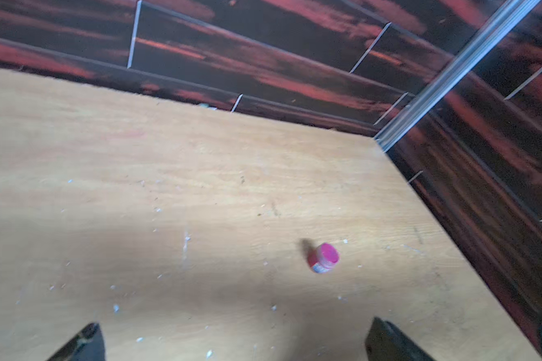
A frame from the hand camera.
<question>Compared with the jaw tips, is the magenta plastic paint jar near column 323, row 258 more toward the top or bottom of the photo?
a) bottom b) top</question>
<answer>b</answer>
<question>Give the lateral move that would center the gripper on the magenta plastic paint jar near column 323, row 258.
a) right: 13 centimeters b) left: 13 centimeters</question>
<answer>a</answer>
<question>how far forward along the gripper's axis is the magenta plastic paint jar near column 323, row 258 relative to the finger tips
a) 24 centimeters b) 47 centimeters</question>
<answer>a</answer>
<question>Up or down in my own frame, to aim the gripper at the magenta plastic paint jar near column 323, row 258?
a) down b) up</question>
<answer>a</answer>
